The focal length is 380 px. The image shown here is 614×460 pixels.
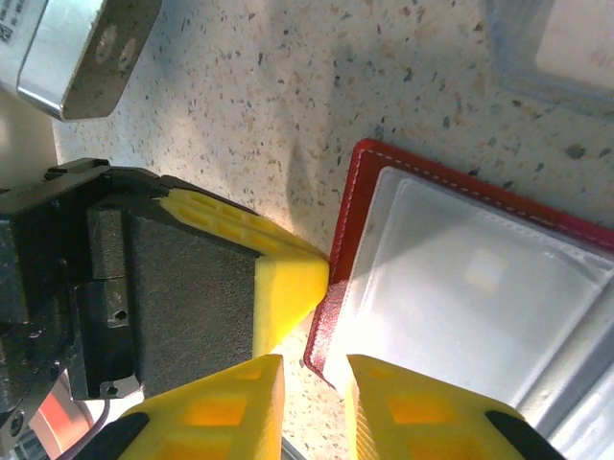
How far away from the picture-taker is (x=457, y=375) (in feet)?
0.367

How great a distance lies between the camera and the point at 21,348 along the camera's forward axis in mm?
89

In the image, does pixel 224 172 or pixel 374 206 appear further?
pixel 224 172

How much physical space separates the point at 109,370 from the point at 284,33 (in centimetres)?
12.4

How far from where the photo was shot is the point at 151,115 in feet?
0.640

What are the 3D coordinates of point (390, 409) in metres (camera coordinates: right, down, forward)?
(0.015, 0.033, 0.069)

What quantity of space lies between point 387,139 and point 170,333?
8.7cm

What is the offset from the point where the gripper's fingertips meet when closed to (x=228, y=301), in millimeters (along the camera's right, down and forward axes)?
(-24, -15, 15)

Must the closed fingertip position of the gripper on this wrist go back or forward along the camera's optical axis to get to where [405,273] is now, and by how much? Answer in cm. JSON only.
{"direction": "forward", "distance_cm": 2.0}

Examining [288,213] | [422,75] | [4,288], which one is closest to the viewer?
[4,288]

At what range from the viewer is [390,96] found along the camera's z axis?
109 mm

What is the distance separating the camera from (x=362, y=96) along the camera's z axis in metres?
0.115

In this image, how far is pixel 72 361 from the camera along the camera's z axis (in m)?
0.113

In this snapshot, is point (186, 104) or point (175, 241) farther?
point (186, 104)

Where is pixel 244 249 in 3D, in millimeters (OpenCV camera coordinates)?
(-18, 4, 106)

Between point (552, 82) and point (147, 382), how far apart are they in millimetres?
137

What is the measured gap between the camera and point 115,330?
114 millimetres

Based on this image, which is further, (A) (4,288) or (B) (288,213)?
(B) (288,213)

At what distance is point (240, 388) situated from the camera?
7.2 centimetres

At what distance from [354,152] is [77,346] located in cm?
10.4

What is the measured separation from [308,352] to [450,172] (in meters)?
0.097

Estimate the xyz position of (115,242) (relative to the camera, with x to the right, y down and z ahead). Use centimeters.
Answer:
(-5.4, 0.3, 10.5)

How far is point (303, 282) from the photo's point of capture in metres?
0.124

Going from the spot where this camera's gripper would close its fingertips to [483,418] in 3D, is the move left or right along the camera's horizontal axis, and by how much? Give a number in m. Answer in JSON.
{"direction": "right", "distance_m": 0.027}

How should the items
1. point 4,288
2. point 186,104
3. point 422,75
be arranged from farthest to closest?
1. point 186,104
2. point 422,75
3. point 4,288

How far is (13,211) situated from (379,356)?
0.367 feet

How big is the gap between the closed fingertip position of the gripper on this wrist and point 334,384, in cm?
6.9
